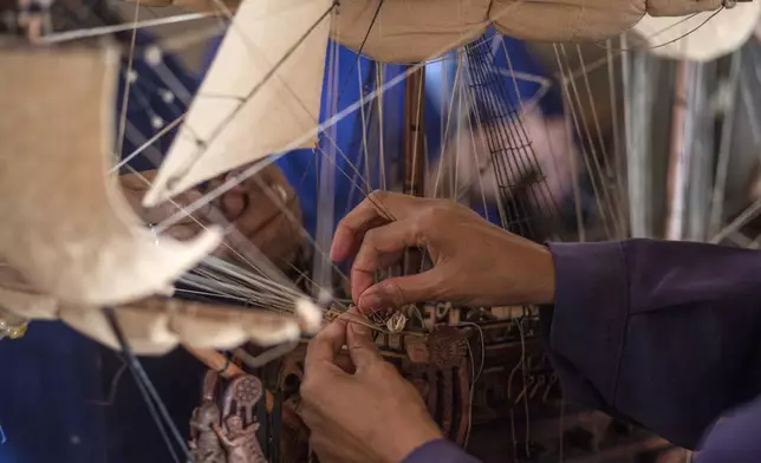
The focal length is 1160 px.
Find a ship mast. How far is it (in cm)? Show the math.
Location: (415, 151)
Edges: (412, 272), (415, 71)
Size in pixels = √((415 − 412)² + (272 − 71)²) = 201 px
Physical size ≈ 16.0 cm
Depth = focal length × physical size / size in pixels = 1160 × 16.0 / 201 = 92.3 cm
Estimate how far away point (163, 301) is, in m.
0.652
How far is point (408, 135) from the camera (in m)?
0.926
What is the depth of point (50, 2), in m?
0.647
